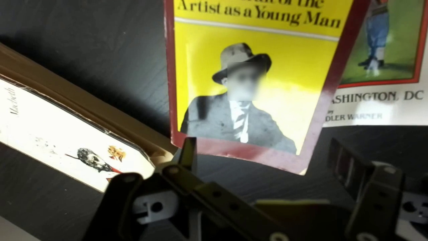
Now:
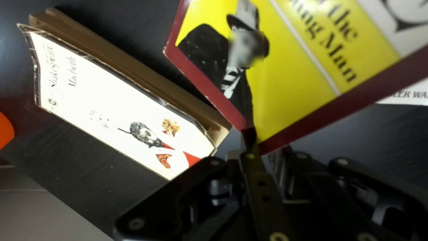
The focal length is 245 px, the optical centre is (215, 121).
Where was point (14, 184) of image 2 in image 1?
out of view
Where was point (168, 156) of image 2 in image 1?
hidden
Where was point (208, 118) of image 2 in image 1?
[154, 144]
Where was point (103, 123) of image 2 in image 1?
[50, 149]
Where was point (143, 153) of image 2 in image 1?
[94, 177]
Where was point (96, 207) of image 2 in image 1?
[53, 230]
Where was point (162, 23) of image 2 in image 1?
[102, 55]
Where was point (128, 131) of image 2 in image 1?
[76, 157]
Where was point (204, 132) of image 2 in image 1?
[147, 158]
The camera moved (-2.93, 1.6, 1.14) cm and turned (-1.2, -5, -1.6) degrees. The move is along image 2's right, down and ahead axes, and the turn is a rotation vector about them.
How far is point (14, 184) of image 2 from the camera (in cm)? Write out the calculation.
In image 1: out of view, so can't triangulate
Depth by eye: about 109.3 cm
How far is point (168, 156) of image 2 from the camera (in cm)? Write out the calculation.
In image 1: hidden, so can't triangulate
Depth by eye: about 23.8 cm
